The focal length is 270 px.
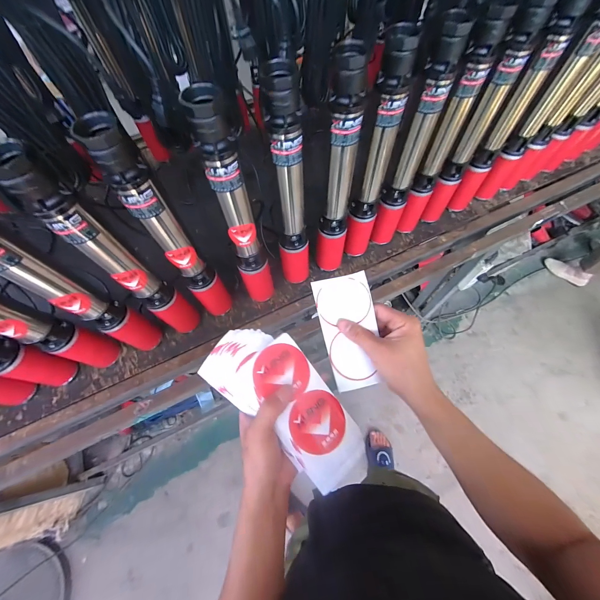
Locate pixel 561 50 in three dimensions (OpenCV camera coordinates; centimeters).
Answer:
(53.8, -51.4, 55.7)

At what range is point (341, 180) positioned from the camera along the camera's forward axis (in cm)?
57.4

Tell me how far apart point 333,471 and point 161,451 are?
4.535 feet

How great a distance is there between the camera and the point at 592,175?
102.2 cm

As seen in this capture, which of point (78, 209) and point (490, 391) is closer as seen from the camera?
point (78, 209)

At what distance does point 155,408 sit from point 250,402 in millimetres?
527

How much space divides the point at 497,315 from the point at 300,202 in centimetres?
164.3

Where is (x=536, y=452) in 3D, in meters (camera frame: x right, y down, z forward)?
(1.202, 0.773, 1.377)

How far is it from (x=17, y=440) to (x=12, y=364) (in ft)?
0.762

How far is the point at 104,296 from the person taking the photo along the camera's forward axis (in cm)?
57.3

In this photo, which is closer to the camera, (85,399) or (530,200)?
(85,399)

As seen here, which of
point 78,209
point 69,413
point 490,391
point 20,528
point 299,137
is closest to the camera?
point 78,209

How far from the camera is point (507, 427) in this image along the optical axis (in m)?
1.431

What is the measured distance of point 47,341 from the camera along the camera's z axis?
0.570 meters

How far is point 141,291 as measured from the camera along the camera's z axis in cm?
57.2

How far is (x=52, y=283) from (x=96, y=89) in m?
0.326

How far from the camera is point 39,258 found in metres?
0.437

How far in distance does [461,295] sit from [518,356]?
46.0cm

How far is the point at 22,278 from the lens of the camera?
0.423 meters

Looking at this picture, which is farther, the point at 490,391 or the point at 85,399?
the point at 490,391

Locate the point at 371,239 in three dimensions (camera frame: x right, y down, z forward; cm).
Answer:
(23.1, -19.5, 87.0)

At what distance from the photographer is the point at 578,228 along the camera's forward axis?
1821mm

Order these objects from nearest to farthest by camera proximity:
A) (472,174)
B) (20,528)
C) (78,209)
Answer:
(78,209)
(472,174)
(20,528)
